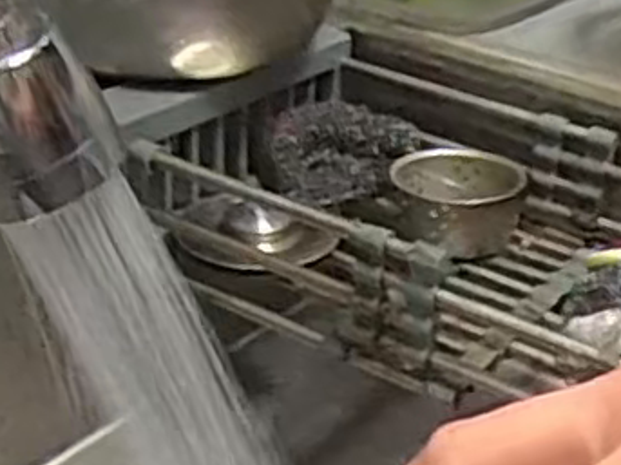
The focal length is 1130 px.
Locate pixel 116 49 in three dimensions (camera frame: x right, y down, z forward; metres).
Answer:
(-0.104, -0.099, 0.625)

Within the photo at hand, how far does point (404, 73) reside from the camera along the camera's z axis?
0.686 m

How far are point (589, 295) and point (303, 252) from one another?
15.2cm

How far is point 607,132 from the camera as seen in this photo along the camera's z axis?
615mm

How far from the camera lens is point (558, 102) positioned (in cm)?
63.5

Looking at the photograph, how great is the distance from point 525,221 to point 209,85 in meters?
0.196

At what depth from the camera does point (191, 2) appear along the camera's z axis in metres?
0.580

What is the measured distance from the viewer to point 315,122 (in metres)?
0.659

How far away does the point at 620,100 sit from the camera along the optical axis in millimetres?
626

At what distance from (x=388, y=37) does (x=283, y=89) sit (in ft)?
0.276

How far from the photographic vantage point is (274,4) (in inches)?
24.77

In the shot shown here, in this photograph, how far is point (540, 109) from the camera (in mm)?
637

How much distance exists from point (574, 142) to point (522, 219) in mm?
56

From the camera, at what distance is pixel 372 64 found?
27.13 inches

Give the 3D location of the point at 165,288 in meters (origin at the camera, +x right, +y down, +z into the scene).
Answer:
(-0.047, 0.018, 0.377)

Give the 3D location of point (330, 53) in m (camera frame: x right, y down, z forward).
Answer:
(0.012, -0.108, 0.686)

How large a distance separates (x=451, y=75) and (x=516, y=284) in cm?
14.7
